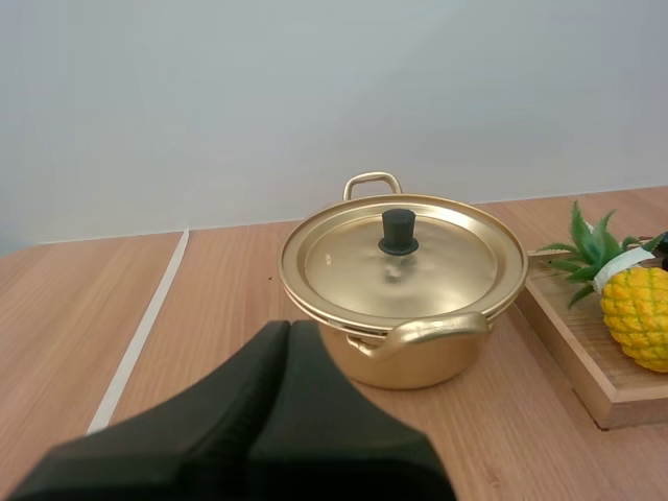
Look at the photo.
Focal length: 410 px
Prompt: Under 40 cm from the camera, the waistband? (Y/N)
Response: waistband not visible

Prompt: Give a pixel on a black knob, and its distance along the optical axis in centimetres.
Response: 398,231, 27.4 cm

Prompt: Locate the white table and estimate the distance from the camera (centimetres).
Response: no white table visible

